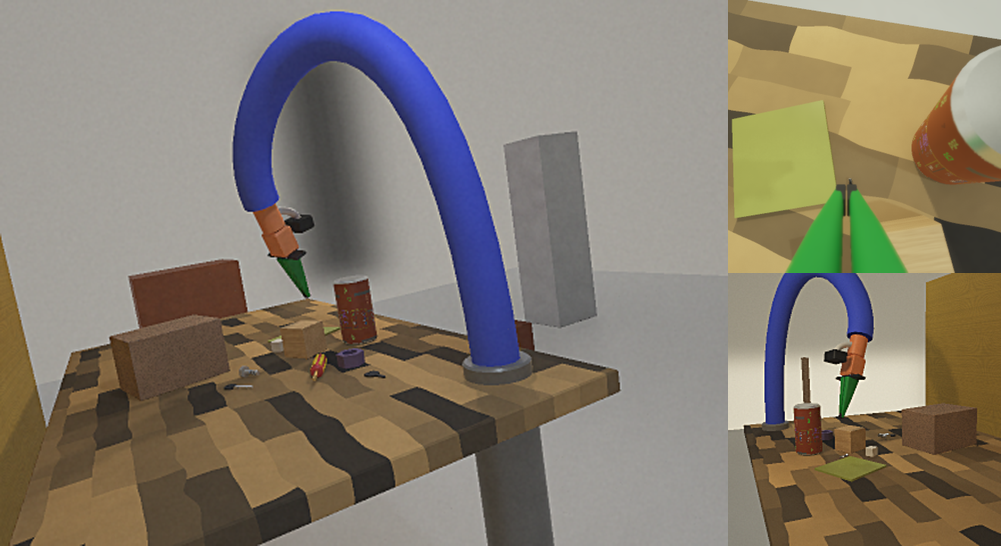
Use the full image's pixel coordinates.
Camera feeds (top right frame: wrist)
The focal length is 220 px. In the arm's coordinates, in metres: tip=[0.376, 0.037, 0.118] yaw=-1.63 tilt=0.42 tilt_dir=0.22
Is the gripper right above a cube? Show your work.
Cube: at (920, 244)
Going straight down, the gripper lands at: (857, 191)
Error right in the image: about 0.046 m
Error up in the image: about -0.034 m
Image right, in the arm's axes = (cos(yaw), sin(yaw)) = (cos(-1.63), sin(-1.63)) = (-0.059, -0.998)
Image up, in the arm's axes = (-sin(yaw), cos(yaw)) = (0.998, -0.059)
Move = error right * image right + error up * image up = 0.046 * (-0.059, -0.998) + (-0.034) * (0.998, -0.059) = (-0.037, -0.044) m
New position = tip + move = (0.376, 0.037) + (-0.037, -0.044) = (0.339, -0.007) m
Length of the move = sqrt((-0.037)^2 + (-0.044)^2) = 0.057 m
Lined up (within 0.02 m)? 0.057 >= 0.02, so no
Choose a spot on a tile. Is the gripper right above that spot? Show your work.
Tile: at (782, 160)
Going straight down, the gripper lands at: (857, 191)
Error right in the image: about -0.080 m
Error up in the image: about 0.032 m
Image right, in the arm's axes = (cos(yaw), sin(yaw)) = (cos(-1.63), sin(-1.63)) = (-0.059, -0.998)
Image up, in the arm's axes = (-sin(yaw), cos(yaw)) = (0.998, -0.059)
Move = error right * image right + error up * image up = -0.080 * (-0.059, -0.998) + 0.032 * (0.998, -0.059) = (0.037, 0.078) m
New position = tip + move = (0.376, 0.037) + (0.037, 0.078) = (0.413, 0.115) m
Length of the move = sqrt(0.037^2 + 0.078^2) = 0.086 m
Lined up (within 0.02 m)? 0.086 >= 0.02, so no
